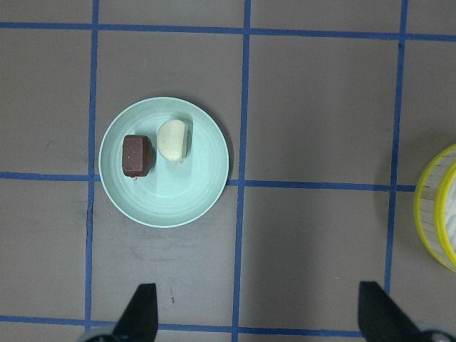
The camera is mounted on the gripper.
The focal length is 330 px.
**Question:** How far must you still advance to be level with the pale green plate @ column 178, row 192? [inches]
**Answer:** Close to 14.5 in.

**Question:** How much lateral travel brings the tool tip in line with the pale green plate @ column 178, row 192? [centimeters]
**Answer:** 9.5 cm to the left, roughly.

